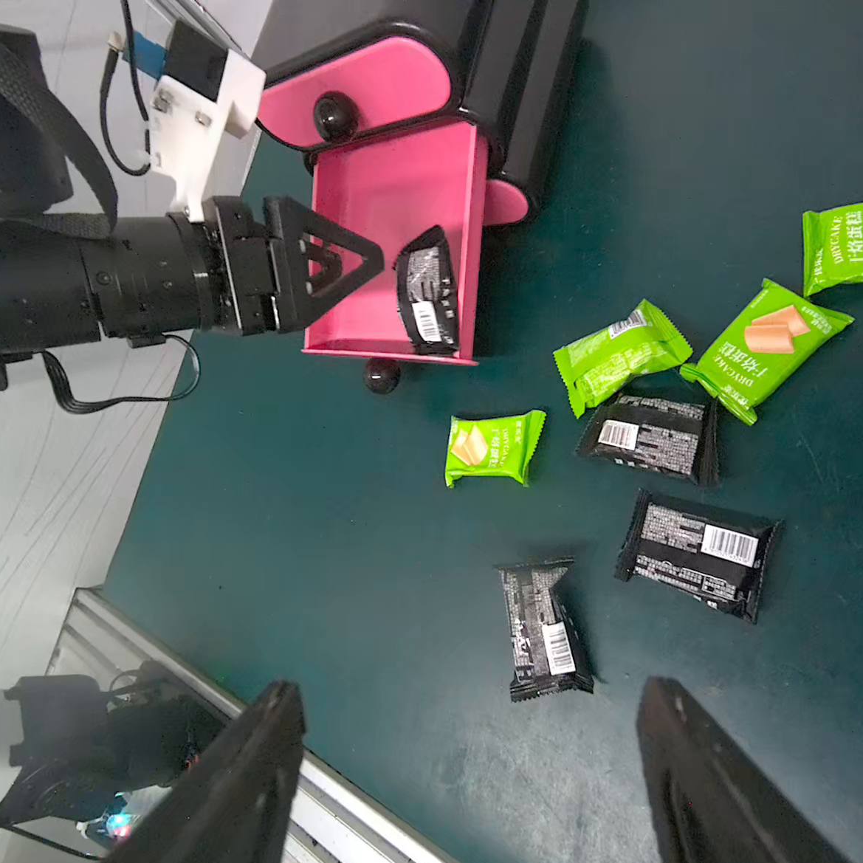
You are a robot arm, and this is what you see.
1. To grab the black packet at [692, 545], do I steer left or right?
Right
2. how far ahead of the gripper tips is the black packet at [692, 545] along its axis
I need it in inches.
6.8 inches
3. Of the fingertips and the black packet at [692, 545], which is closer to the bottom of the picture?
The fingertips
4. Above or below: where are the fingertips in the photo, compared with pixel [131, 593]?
Below
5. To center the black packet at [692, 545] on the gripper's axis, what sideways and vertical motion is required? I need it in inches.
5.3 inches right; 3.8 inches down
